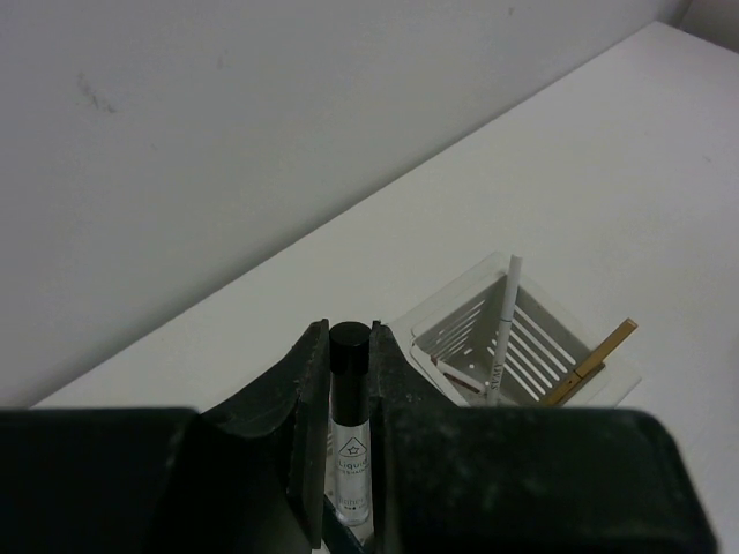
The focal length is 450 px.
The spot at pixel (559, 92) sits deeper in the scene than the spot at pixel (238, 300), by 197 mm.
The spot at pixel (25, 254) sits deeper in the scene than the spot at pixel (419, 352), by 42 mm.
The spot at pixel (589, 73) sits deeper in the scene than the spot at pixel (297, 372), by 535 mm.
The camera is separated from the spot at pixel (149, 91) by 271 mm.
